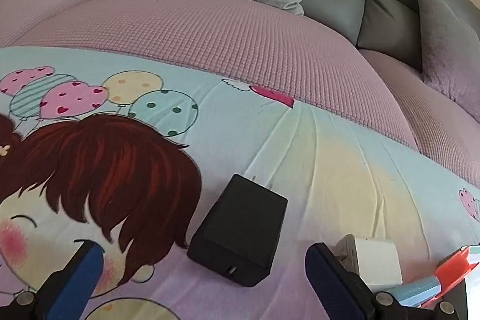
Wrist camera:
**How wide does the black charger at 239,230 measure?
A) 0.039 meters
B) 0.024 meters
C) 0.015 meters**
A)

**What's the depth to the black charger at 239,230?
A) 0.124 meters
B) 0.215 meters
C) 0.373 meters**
A)

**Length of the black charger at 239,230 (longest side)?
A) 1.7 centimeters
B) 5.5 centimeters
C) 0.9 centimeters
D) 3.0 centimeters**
B)

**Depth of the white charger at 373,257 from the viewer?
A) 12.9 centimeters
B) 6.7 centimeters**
A)

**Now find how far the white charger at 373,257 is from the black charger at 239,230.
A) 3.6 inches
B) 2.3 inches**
A)

